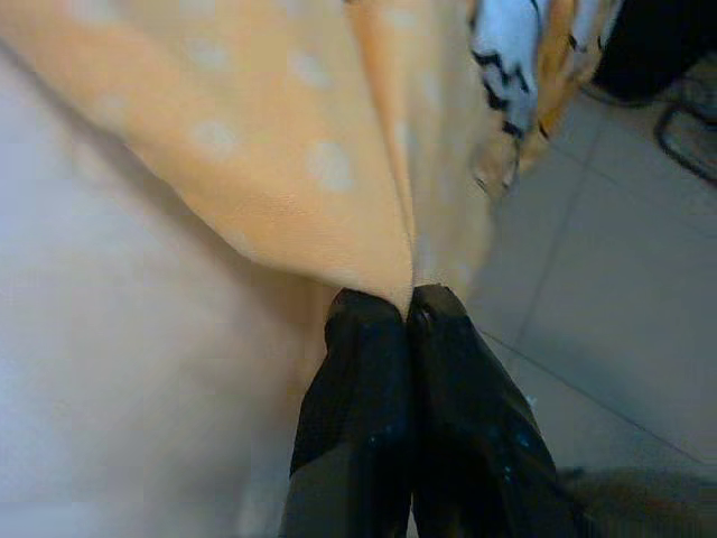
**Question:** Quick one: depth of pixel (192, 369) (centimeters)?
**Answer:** 14.7 centimeters, roughly.

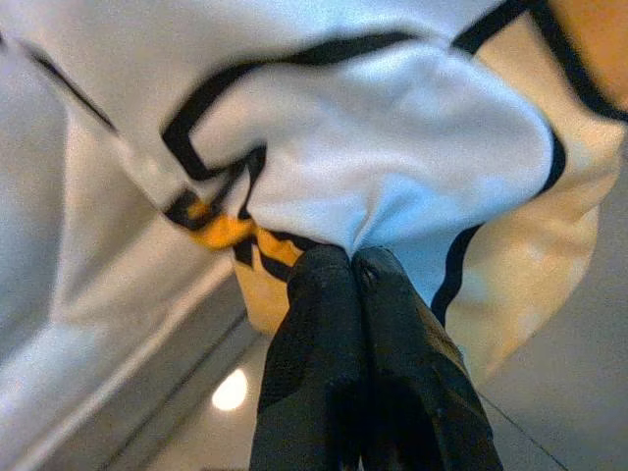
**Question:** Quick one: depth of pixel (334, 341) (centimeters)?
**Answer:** 6.3 centimeters, roughly.

